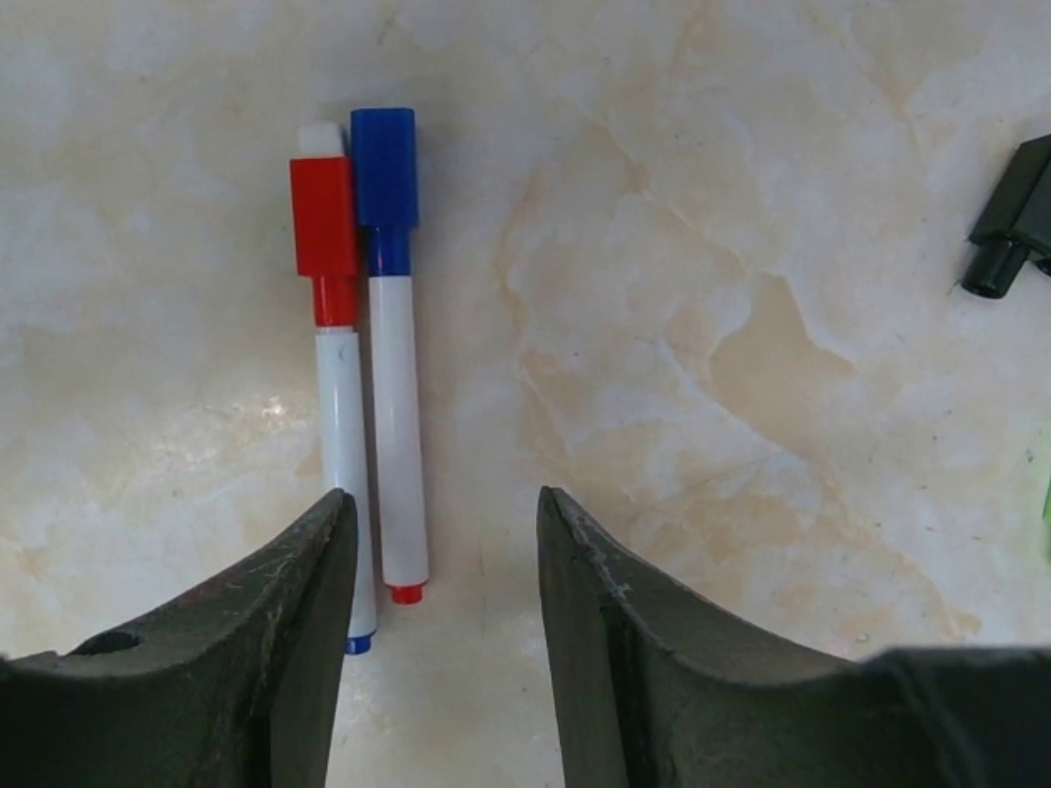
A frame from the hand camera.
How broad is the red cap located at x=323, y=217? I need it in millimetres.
12 mm

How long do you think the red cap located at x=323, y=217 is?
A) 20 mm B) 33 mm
B) 33 mm

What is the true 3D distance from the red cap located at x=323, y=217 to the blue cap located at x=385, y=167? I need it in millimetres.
16 mm

